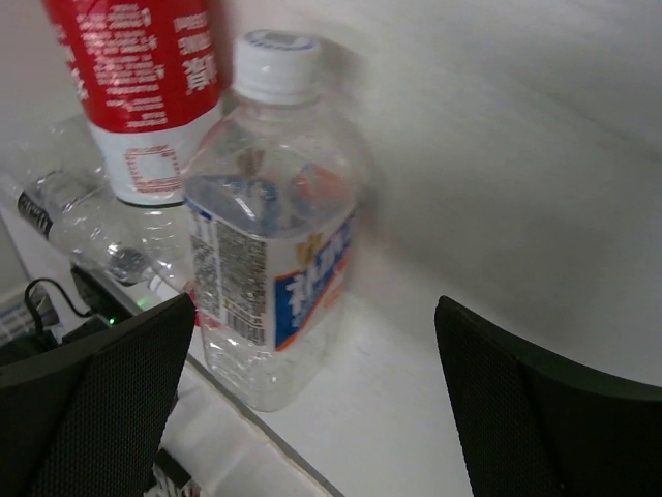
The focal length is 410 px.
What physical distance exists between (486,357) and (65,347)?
0.322ft

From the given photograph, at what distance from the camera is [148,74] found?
6.46 inches

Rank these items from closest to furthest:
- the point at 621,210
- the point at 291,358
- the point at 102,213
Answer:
the point at 621,210 → the point at 291,358 → the point at 102,213

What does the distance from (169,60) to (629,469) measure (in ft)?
0.622

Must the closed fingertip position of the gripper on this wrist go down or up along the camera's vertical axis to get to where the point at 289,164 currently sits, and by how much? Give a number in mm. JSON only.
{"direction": "up", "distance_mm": 53}

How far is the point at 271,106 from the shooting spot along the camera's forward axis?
142mm

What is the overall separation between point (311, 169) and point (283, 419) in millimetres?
289

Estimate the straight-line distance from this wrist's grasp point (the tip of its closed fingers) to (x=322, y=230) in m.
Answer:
0.030

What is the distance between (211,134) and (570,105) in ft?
0.430

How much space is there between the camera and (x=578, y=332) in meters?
0.160

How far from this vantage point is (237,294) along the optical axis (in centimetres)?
17.9

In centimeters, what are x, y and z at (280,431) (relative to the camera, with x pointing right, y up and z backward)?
(-5.0, -17.6, -40.2)

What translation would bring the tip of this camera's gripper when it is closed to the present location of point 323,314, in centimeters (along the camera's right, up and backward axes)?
(0.2, -1.4, -5.8)

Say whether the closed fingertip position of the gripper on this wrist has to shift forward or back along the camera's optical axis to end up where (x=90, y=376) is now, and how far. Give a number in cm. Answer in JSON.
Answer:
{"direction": "back", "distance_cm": 6.4}

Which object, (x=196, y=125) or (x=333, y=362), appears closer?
(x=196, y=125)

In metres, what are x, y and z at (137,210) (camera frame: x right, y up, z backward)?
(-0.097, 0.022, -0.201)

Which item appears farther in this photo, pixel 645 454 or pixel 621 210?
pixel 621 210

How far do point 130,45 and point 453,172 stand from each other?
13.6 centimetres

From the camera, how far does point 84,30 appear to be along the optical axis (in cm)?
15.3

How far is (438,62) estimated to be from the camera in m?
0.140

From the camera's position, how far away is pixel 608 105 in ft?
0.387

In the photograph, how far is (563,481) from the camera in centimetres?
7.0

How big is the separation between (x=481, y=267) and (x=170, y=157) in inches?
5.77

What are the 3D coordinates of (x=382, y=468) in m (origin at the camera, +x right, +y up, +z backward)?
(0.040, -0.168, -0.316)

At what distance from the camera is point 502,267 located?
0.543ft

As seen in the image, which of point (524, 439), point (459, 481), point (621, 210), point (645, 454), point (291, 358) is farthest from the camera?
point (459, 481)
